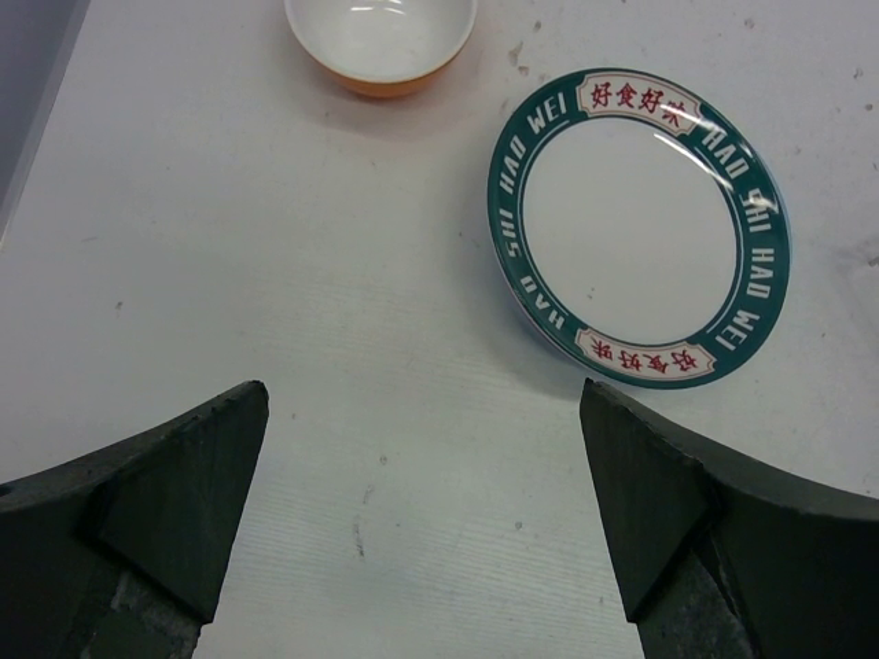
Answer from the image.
[request] Should a person facing the camera turn left to look at the plate located at column 639, row 218?
a) no
b) yes
[reply] b
[request] Sliding the plate located at column 639, row 218 straight sideways out of the frame, which way is the shorter trip, right or left?
a) right
b) left
[reply] a
